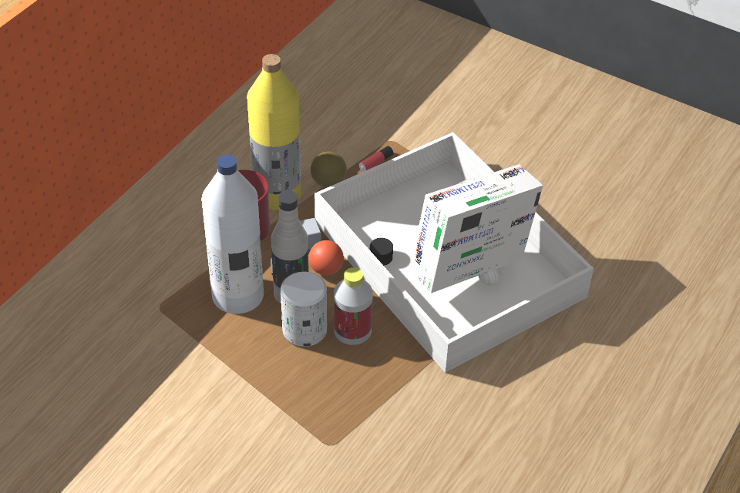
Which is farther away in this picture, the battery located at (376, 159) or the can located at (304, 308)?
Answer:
battery
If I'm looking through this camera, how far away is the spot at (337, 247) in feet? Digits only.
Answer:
7.2
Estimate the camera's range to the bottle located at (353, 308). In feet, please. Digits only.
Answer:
6.8
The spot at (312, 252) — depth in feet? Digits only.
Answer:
7.2
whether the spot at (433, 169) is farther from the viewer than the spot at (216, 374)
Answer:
Yes
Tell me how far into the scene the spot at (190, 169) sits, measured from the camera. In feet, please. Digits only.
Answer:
7.9
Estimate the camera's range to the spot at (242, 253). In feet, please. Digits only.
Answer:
6.8
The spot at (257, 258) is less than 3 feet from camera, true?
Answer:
No
